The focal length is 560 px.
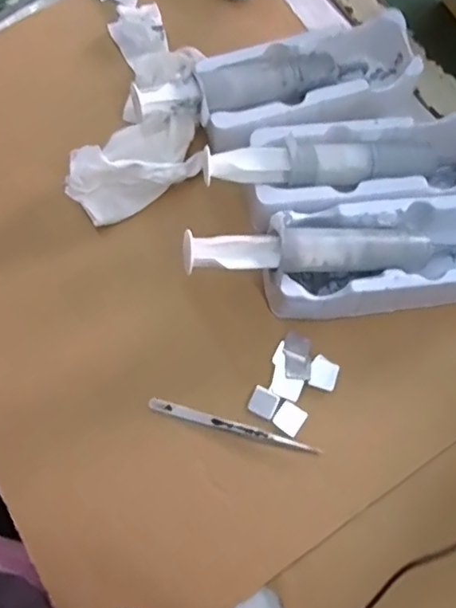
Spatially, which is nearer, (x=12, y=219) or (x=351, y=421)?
(x=351, y=421)

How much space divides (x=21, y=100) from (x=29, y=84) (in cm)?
1.6

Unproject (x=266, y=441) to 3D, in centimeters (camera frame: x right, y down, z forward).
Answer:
(3.0, 10.0, 41.9)

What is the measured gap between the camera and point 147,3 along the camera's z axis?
20.18 inches

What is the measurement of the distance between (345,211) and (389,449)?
7.13 inches

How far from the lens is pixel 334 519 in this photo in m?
0.41

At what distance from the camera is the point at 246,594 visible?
40.3 cm

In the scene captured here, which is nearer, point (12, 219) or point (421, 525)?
point (421, 525)

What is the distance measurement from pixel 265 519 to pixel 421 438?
5.13 inches

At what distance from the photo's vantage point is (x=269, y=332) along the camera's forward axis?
1.457 feet

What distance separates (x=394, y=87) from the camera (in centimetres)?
44.6

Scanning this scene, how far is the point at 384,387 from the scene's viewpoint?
432mm

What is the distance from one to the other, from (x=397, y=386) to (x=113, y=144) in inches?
11.53

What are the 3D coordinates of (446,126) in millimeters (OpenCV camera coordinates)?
(176, -143, 433)

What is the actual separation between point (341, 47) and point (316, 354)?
0.860 ft

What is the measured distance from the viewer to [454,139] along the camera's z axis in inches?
17.13

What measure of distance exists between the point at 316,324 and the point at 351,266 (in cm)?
6.3

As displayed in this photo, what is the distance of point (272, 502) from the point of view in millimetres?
424

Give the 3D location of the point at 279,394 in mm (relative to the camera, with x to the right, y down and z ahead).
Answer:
(40, 67, 428)

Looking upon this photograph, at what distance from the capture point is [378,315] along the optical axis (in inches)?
17.39

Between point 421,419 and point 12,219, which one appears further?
point 12,219
